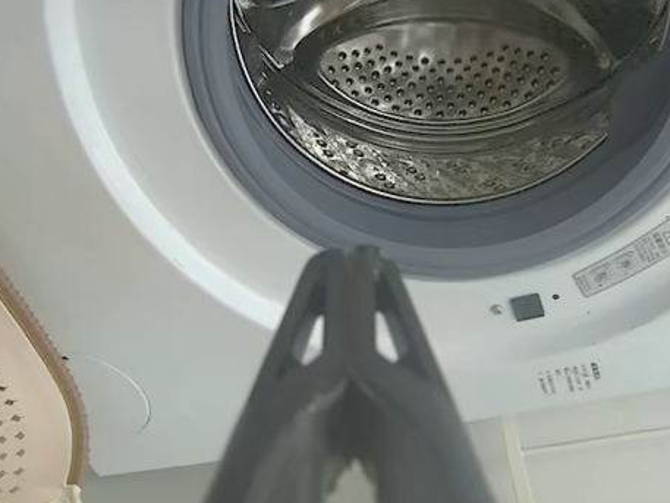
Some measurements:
The 3D distance between the spot at 56,178 and the spot at 505,317 comes to 35 centimetres.
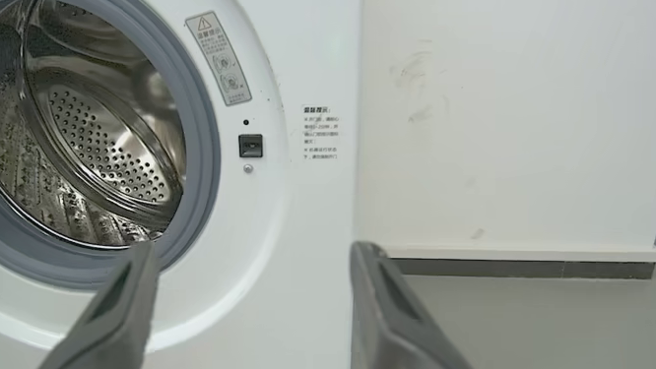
The 3D distance between the spot at 32,317 and the spot at 342,109 comes to 45 centimetres.
